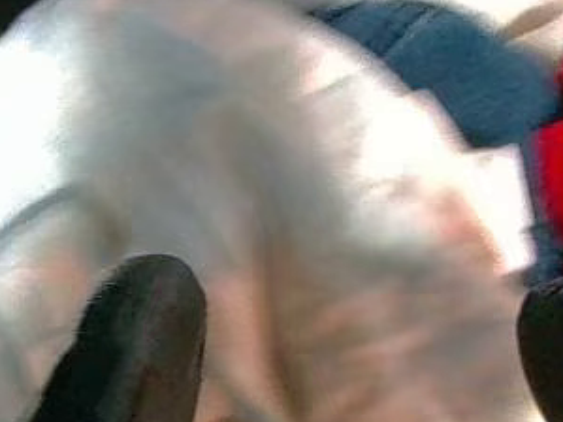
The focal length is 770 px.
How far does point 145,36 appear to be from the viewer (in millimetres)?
162

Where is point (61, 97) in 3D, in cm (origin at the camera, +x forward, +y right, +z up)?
(16.4, -4.6, 2.4)

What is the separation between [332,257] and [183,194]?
0.101ft

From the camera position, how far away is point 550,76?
0.228 metres

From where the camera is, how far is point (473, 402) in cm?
11.7

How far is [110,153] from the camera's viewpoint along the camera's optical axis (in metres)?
0.156

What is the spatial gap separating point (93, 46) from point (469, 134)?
98mm

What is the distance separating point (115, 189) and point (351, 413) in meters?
0.066

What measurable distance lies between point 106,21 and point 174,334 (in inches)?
3.79

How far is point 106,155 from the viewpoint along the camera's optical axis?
156mm

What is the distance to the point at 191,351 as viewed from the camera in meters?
0.098

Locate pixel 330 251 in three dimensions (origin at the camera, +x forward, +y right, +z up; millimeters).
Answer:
(135, 9, -7)

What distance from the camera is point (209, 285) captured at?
129mm

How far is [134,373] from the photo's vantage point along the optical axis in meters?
0.071

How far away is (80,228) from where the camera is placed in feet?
0.496

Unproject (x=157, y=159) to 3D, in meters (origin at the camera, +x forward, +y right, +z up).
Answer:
(0.150, -0.024, 0.010)

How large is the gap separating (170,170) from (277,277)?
0.031 metres

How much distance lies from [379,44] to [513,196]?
56 millimetres
